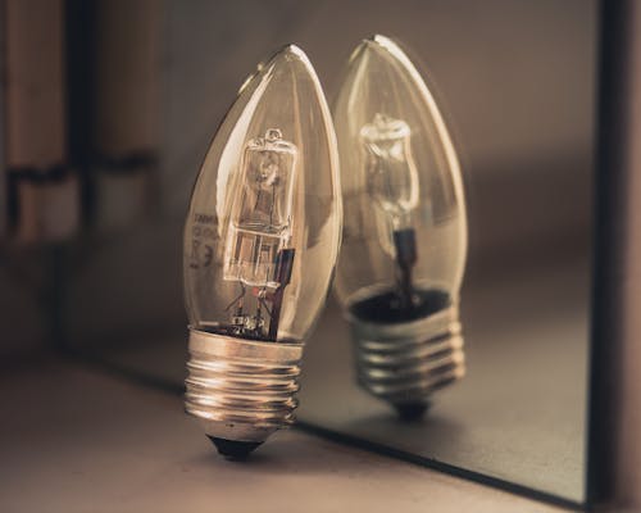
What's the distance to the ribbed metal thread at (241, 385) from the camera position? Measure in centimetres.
Around 41.4 cm.
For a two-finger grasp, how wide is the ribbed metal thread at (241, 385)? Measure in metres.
Around 0.026 m.
